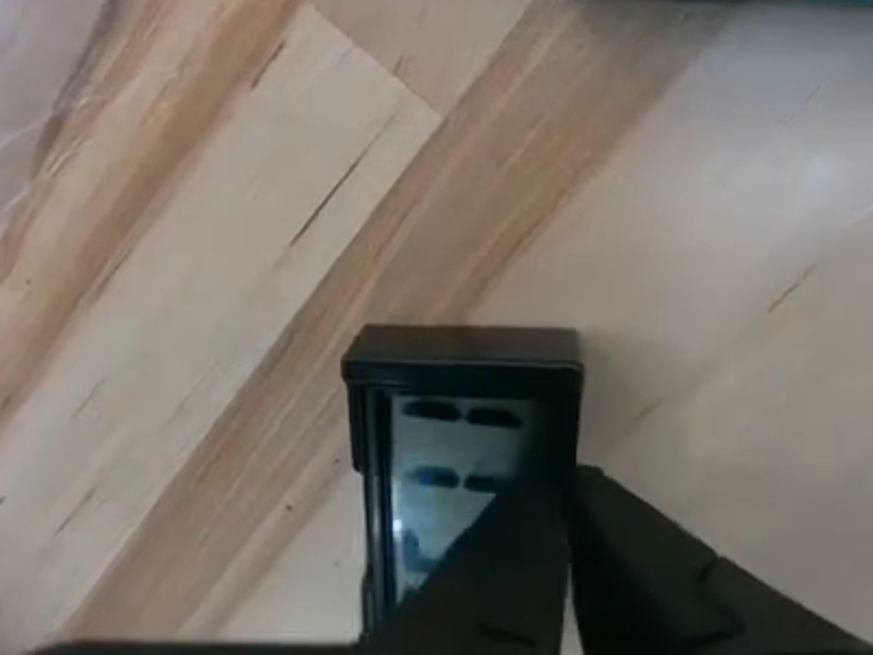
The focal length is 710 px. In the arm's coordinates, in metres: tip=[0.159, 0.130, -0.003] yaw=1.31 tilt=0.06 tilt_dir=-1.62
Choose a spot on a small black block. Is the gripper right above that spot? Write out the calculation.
Small black block: pixel (457, 437)
Spot straight below the gripper: (559, 465)
Offset right in the picture: about -0.015 m
Offset up in the picture: about 0.014 m
Picture right, in the arm's axes = (cos(yaw), sin(yaw)) = (cos(1.31), sin(1.31)) = (0.258, 0.966)
Picture up, in the arm's axes = (-sin(yaw), cos(yaw)) = (-0.966, 0.258)
Move = offset right * picture right + offset up * picture up = -0.015 * (0.258, 0.966) + 0.014 * (-0.966, 0.258) = (-0.017, -0.011) m
New position = tip + move = (0.159, 0.130) + (-0.017, -0.011) = (0.142, 0.119) m
Distance to move = sqrt((-0.017)^2 + (-0.011)^2) = 0.02025 m
Lined up (within 0.02 m)? 0.02025 >= 0.02, so no
